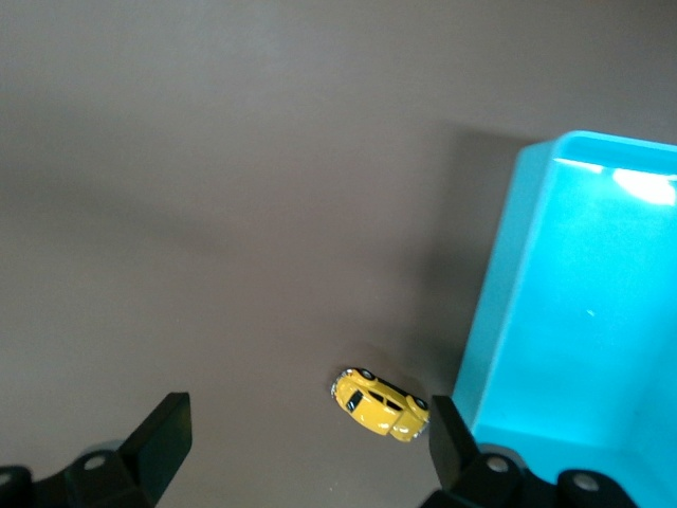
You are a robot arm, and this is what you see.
Prompt: Scanning the camera image from right to left, does the yellow beetle car show up earlier than the gripper?
Response: Yes

Prompt: To push the yellow beetle car away from the gripper, which side of it should your hand go on, left or right, as seen from the camera?
Response: Left

